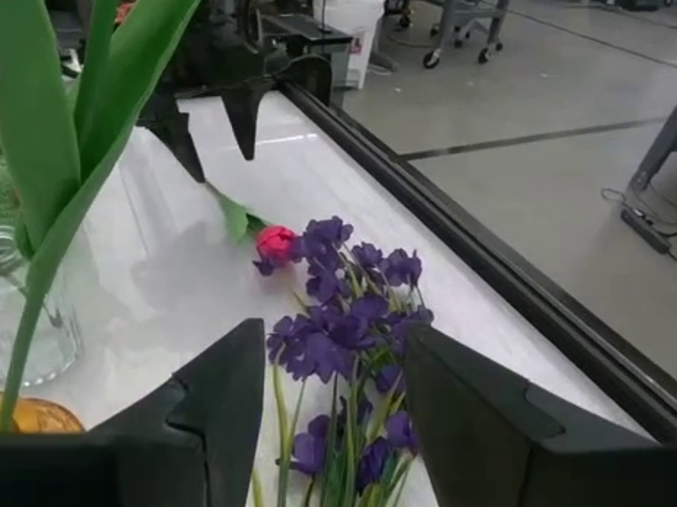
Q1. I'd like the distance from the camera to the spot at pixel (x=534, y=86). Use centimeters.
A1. 358.2 centimeters, roughly.

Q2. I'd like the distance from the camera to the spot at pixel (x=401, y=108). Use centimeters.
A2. Its depth is about 299.3 centimeters.

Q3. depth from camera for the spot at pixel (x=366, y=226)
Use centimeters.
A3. Roughly 47.3 centimeters from the viewpoint.

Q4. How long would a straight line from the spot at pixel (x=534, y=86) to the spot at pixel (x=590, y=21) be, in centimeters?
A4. The distance is about 213.9 centimeters.

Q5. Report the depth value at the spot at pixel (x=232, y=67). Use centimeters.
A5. Roughly 39.9 centimeters from the viewpoint.

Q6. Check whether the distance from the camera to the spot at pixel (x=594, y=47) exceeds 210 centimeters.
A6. Yes.

